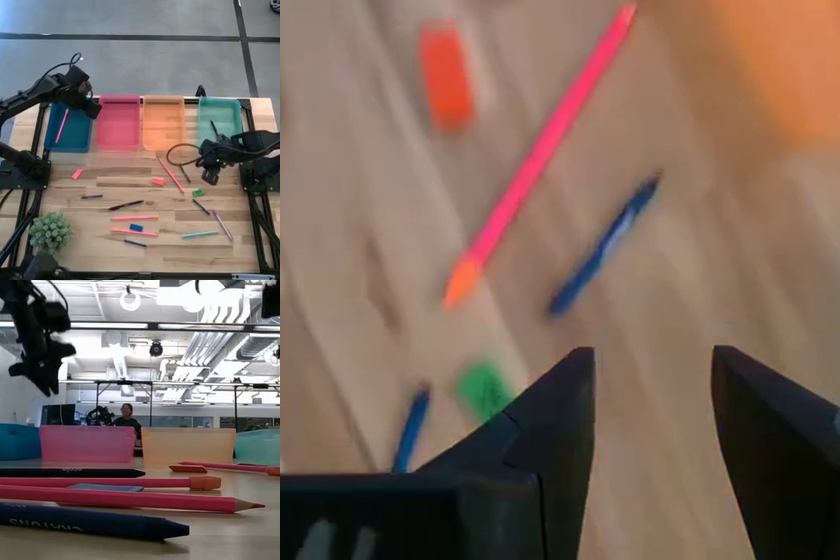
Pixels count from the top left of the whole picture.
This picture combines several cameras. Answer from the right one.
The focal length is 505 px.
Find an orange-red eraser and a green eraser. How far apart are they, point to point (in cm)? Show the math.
Orange-red eraser: at (444, 75), depth: about 26.2 cm
Green eraser: at (479, 390), depth: about 25.3 cm
Difference across the image: about 16.5 cm
Depth difference = 26.2 - 25.3 = 0.9 cm
Total distance = sqrt(difference across the image^2 + depth difference^2) = sqrt(16.5^2 + 0.9^2) = 16.5 cm
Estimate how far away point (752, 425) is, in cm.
8.4
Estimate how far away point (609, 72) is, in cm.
26.2
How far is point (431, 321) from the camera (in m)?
0.255
